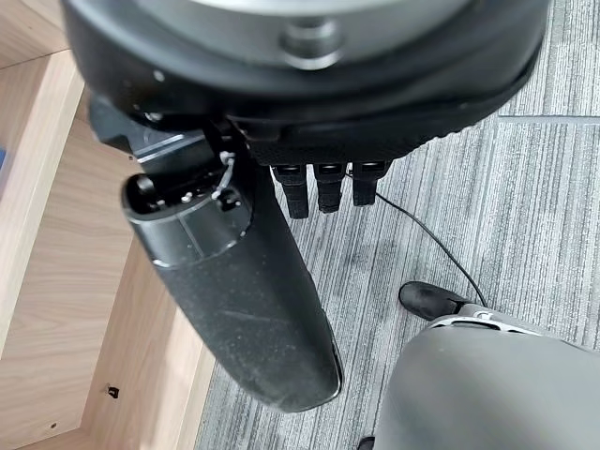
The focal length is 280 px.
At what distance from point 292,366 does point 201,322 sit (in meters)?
0.03

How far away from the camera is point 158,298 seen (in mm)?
717

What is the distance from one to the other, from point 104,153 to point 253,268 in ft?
2.54

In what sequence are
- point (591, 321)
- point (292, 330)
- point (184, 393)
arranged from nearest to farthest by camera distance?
point (292, 330)
point (591, 321)
point (184, 393)

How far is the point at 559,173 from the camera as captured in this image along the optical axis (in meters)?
0.53

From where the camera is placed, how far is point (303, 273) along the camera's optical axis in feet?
0.28

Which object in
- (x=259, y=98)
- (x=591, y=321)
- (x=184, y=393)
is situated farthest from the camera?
(x=184, y=393)

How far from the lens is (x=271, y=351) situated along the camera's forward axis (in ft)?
0.26

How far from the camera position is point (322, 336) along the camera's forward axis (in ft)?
0.29

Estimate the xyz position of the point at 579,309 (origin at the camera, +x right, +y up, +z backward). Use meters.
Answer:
(0.478, -0.128, -0.479)

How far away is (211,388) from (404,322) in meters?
0.48

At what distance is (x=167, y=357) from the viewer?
67.7 cm

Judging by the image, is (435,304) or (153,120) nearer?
(153,120)

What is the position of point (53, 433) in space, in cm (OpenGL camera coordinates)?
(-59.2, -48.2, -67.7)

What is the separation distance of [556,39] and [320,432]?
3.088 feet

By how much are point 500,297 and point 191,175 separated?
0.62 meters

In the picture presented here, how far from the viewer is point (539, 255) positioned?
1.688ft

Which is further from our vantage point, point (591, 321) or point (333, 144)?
point (591, 321)

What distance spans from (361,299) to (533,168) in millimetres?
419

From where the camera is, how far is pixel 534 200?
0.53 metres

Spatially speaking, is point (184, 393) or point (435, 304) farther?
point (184, 393)

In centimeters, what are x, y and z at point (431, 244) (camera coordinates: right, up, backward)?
(27.4, -2.0, -58.6)

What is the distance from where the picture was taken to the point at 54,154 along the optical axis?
0.38 metres
